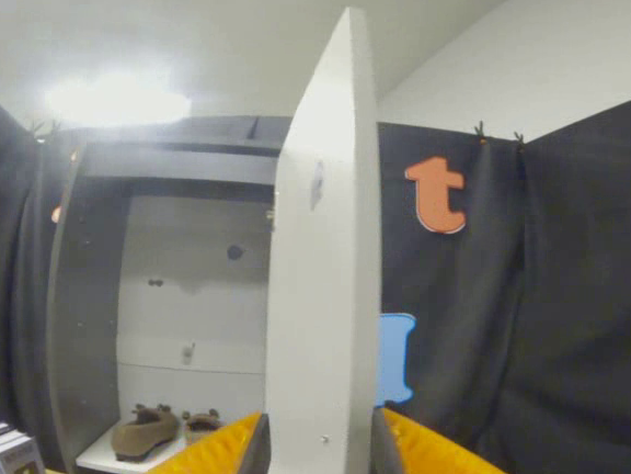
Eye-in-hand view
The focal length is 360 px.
Prompt: Judging by depth only, is the shoes at column 160, row 430 nearer to the viewer than the spot at column 452, row 196?
[A] Yes [B] No
Response: A

Prompt: Judging by depth only, is the spot at column 210, row 413 nearer to the viewer than the spot at column 194, row 216?
[A] No [B] Yes
Response: B

Prompt: Judging by depth only, is the spot at column 165, row 330 nearer to the viewer than the cabinet at column 96, row 303?
[A] Yes [B] No
Response: B

Prompt: Judging by depth only, is the spot at column 73, row 459 nearer to the viewer than the spot at column 257, row 292?
[A] Yes [B] No
Response: A

Prompt: Where along the depth axis is the spot at column 140, row 460, counting from the camera?
[A] 10.9 in [B] 25.3 in [C] 16.6 in
Response: C

